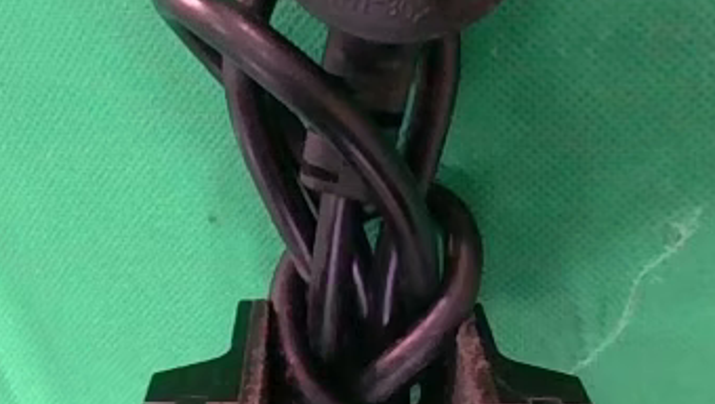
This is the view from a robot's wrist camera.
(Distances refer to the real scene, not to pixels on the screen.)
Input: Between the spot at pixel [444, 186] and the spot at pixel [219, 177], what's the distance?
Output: 1.7 inches.
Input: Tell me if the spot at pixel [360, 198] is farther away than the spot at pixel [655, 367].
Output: No.
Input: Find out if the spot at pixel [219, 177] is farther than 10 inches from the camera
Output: No.
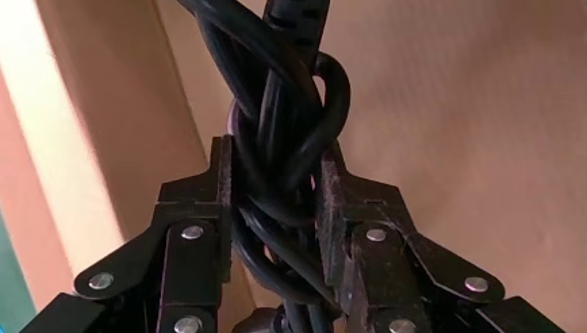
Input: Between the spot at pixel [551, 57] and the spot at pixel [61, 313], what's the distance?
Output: 5.7 inches.
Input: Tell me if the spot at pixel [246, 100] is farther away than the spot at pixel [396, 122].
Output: No.
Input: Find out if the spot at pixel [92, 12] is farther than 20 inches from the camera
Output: No.
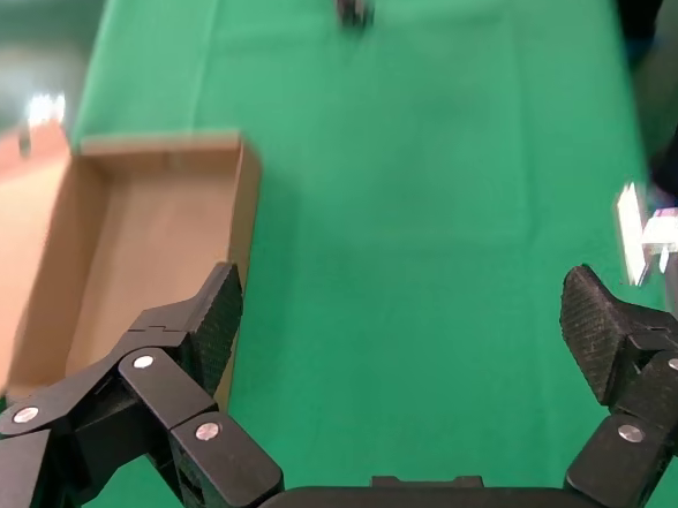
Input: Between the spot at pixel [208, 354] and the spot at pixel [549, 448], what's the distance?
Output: 12.6 inches.
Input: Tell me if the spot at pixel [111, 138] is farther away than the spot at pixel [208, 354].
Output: Yes.
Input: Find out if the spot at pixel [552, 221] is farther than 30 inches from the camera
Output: No.
